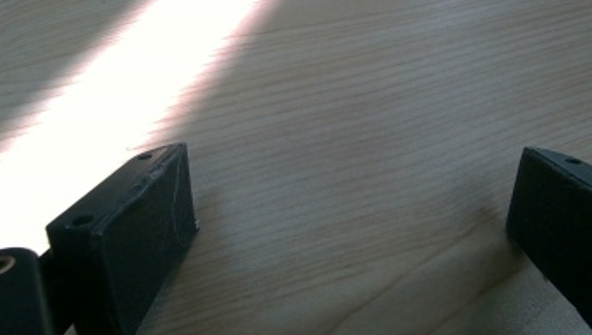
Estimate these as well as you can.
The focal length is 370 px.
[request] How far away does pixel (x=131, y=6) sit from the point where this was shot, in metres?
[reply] 0.136 m
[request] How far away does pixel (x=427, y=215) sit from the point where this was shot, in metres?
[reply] 0.100 m
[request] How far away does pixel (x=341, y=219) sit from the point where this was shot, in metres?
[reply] 0.101 m
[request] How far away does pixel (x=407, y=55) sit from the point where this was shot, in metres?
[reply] 0.121 m
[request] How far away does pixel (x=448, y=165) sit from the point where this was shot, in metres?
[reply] 0.105 m
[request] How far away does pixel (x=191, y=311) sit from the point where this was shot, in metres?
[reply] 0.094 m
